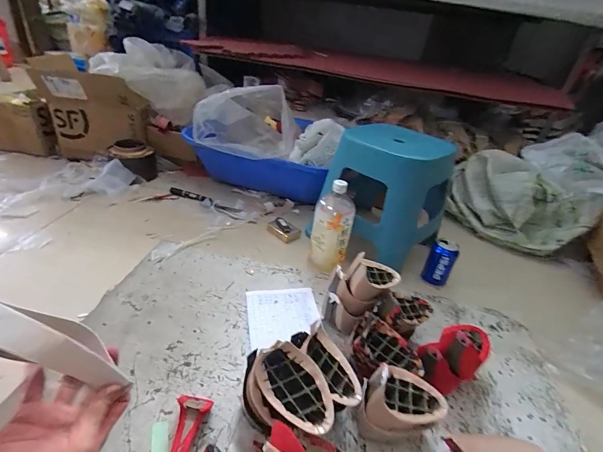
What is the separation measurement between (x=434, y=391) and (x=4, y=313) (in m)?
0.53

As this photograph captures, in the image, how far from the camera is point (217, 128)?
3.317ft

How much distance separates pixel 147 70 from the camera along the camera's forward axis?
111.3cm

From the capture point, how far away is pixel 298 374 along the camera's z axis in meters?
0.44

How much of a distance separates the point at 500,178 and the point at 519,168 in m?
0.07

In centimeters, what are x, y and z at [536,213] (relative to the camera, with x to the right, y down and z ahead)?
(76.2, -3.9, 106.1)

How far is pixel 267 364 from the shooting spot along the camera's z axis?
0.43 metres

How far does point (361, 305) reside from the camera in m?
0.63

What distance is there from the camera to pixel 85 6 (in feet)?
4.63

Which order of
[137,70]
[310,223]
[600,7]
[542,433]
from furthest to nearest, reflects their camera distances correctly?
[600,7], [137,70], [310,223], [542,433]

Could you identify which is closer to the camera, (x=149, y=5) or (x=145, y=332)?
(x=145, y=332)

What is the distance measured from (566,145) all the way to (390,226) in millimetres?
991

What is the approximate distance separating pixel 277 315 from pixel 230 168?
57.1 cm

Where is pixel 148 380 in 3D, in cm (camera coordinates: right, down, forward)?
(-25.1, 25.4, 53.6)

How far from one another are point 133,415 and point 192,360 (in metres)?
0.12

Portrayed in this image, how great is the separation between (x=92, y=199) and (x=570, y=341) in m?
1.29

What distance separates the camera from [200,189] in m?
1.13

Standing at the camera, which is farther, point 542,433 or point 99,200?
point 99,200

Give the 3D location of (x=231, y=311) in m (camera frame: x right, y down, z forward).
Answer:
(-0.147, 0.178, 0.682)

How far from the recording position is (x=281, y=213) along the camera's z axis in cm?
106.8

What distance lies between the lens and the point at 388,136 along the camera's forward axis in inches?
33.43

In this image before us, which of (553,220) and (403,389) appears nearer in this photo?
(403,389)

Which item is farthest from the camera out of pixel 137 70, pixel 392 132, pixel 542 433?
pixel 137 70
